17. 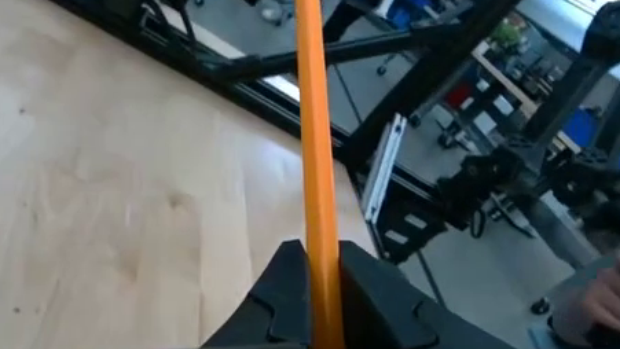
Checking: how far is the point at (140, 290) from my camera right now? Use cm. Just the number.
27.2
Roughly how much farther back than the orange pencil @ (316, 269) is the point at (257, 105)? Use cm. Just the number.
46.4
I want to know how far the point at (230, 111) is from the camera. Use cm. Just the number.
52.2
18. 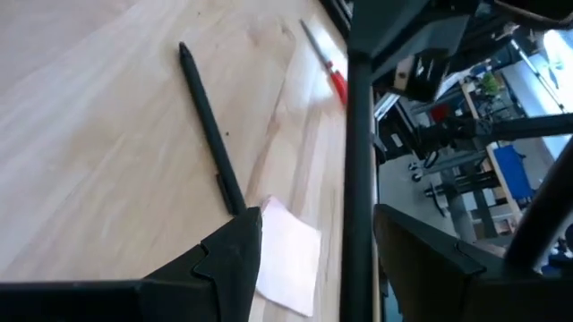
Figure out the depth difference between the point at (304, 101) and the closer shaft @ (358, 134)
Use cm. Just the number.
25.7
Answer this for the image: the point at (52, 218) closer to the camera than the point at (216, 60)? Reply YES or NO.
YES
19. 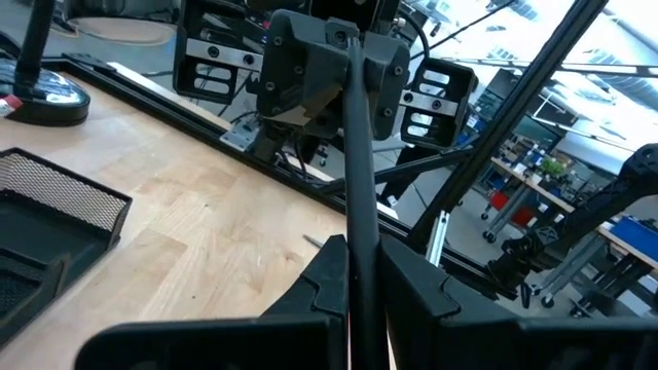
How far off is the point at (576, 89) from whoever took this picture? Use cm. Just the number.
418.4
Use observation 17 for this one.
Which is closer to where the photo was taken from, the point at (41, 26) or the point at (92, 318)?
point at (92, 318)
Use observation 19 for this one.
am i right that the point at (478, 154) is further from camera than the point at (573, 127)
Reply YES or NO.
NO
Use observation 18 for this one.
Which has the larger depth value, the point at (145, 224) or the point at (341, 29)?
point at (341, 29)
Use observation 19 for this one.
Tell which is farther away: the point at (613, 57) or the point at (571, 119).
point at (571, 119)
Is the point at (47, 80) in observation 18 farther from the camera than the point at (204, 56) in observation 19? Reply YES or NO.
NO
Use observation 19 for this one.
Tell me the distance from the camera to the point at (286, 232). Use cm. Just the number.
48.8
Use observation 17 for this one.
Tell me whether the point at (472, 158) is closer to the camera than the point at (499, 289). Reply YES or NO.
YES
